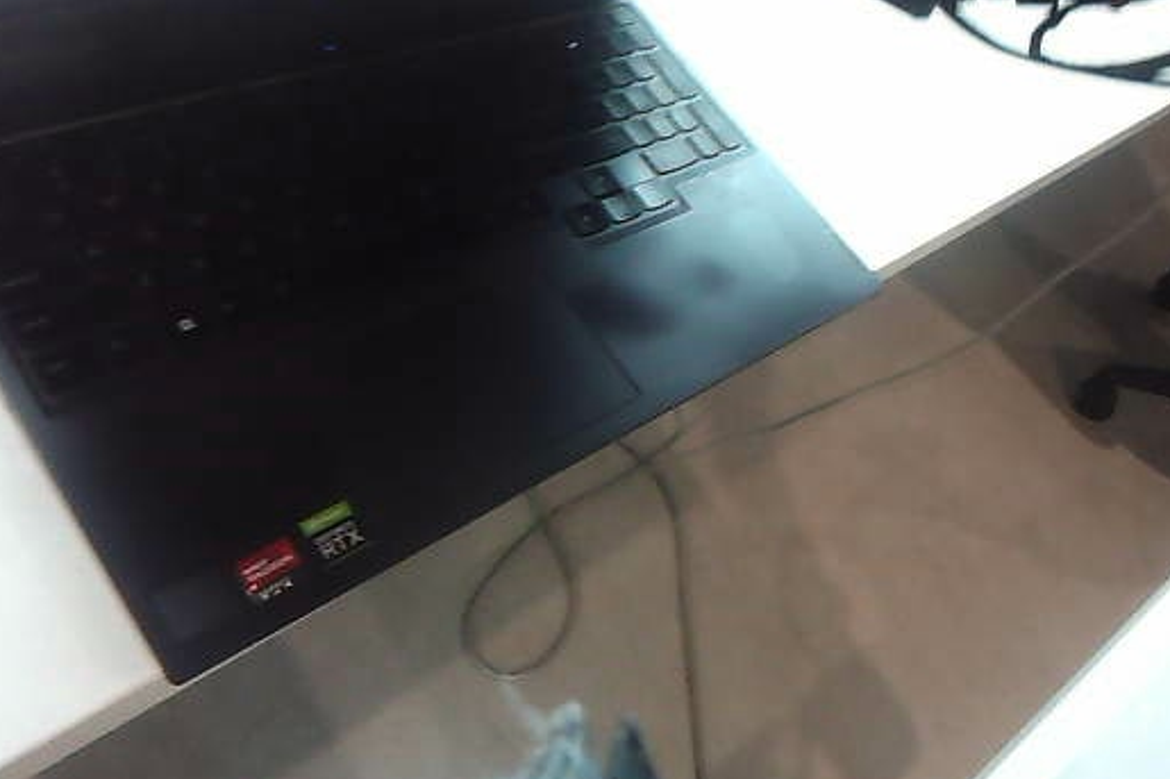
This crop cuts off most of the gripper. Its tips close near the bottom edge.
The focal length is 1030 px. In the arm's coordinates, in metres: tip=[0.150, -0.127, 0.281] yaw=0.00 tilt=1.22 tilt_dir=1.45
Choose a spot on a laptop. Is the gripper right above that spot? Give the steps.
Laptop: pixel (348, 225)
Going straight down, the gripper lands: below the picture
Error right in the picture: about -0.067 m
Error up in the picture: about 0.273 m
Picture right, in the arm's axes = (cos(yaw), sin(yaw)) = (cos(0.00), sin(0.00)) = (1.000, 0.000)
Picture up, in the arm's axes = (-sin(yaw), cos(yaw)) = (0.000, 1.000)
Move = error right * picture right + error up * picture up = -0.067 * (1.000, 0.000) + 0.273 * (0.000, 1.000) = (-0.067, 0.273) m
Goal = tip + move = (0.150, -0.127) + (-0.067, 0.273) = (0.083, 0.146) m
Distance to move = sqrt((-0.067)^2 + 0.273^2) = 0.281 m
Lined up (within 0.02 m)? 0.281 >= 0.02, so no
